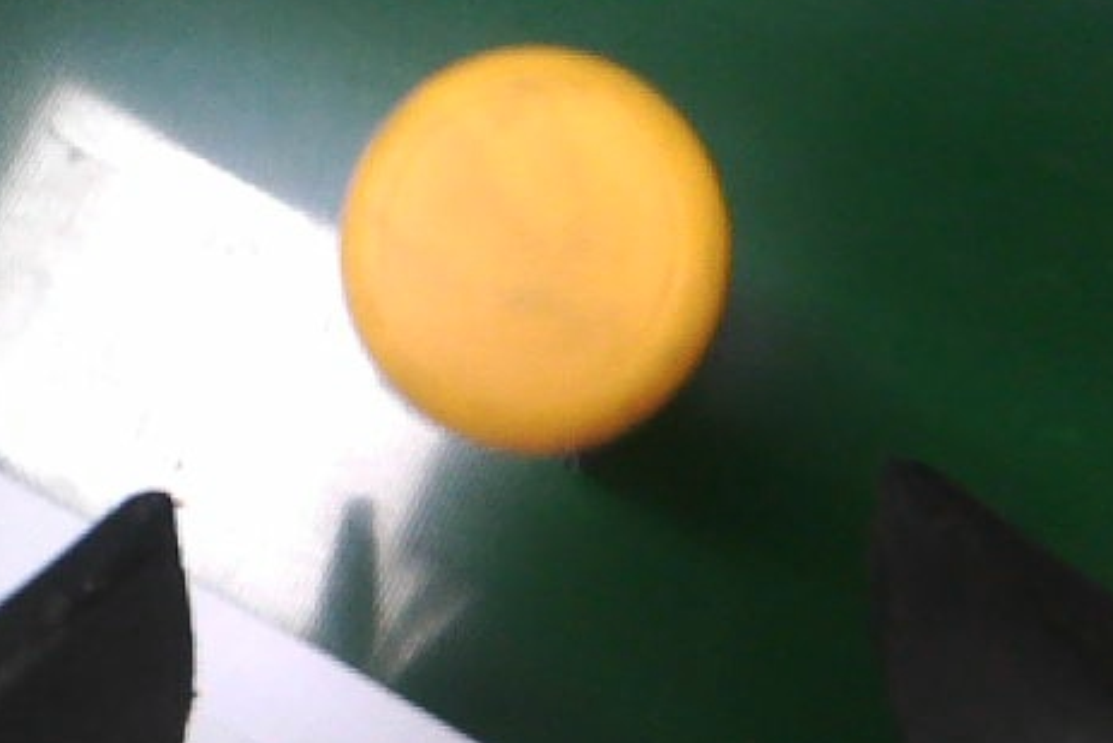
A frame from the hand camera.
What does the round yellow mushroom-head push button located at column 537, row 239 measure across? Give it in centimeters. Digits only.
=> 3.5
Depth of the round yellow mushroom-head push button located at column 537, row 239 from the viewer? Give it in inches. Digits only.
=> 4.0
